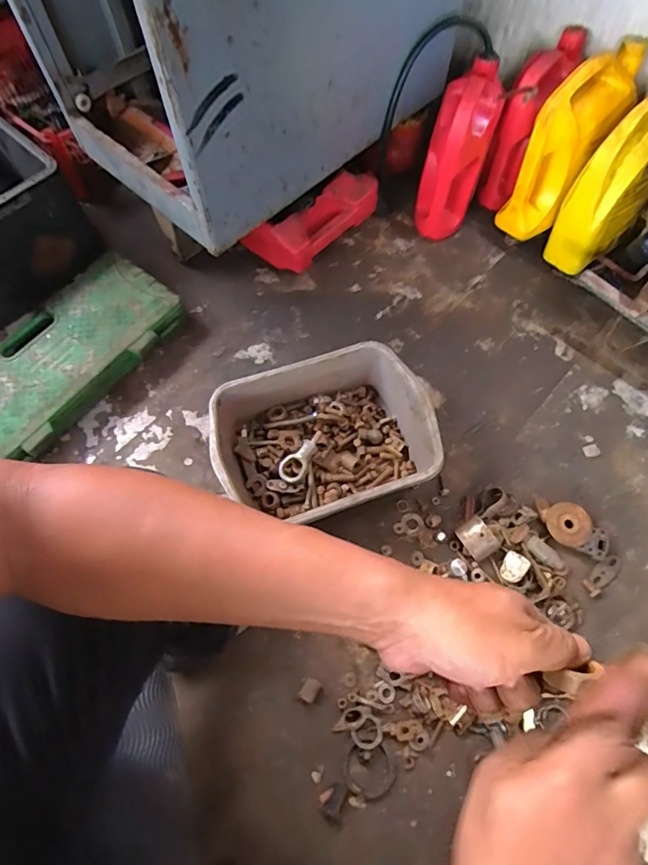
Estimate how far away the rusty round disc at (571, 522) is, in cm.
78.4
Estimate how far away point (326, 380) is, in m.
0.743
